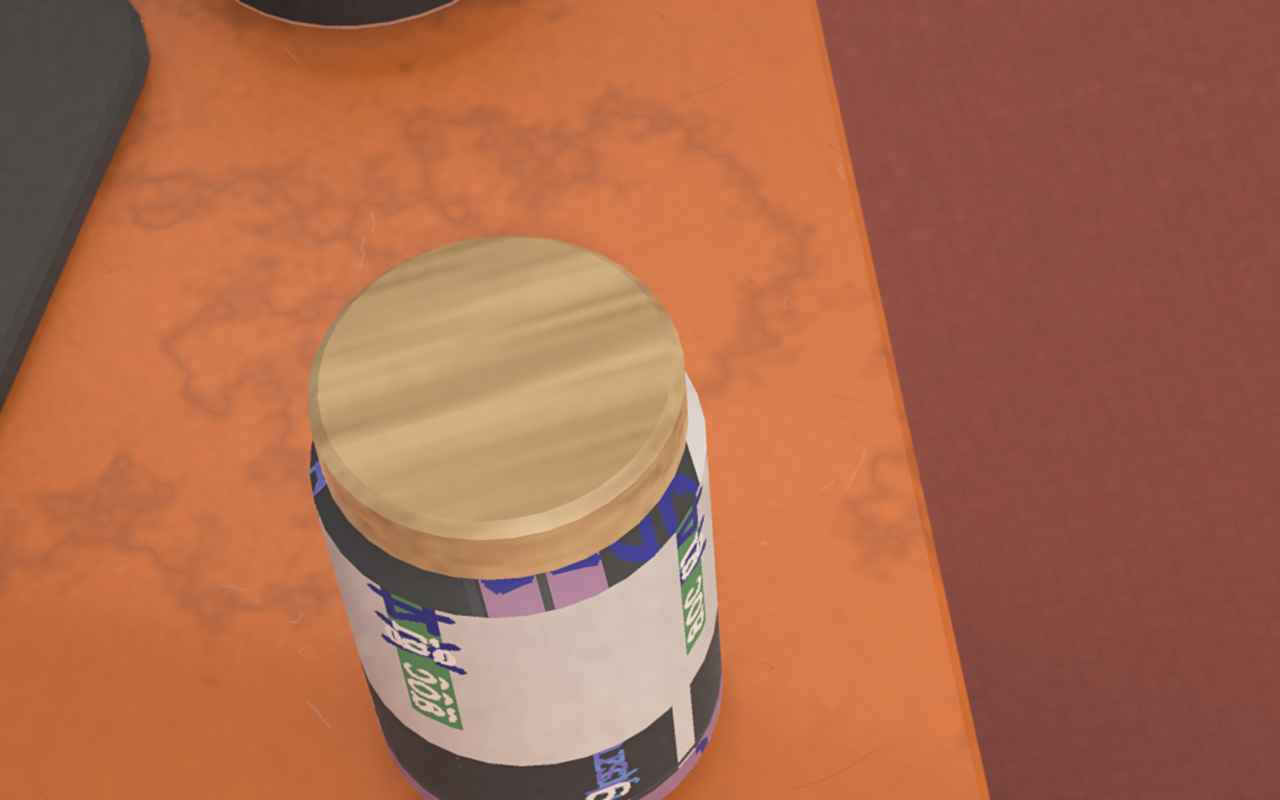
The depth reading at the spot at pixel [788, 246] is 53.9 cm.
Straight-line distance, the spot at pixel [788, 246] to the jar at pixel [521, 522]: 17.5 cm.
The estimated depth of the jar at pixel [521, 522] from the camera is 37.9 cm.
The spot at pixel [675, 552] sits 40.3 cm from the camera.
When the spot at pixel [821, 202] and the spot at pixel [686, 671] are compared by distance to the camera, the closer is the spot at pixel [686, 671].
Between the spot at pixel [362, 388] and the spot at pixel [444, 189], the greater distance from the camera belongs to the spot at pixel [444, 189].
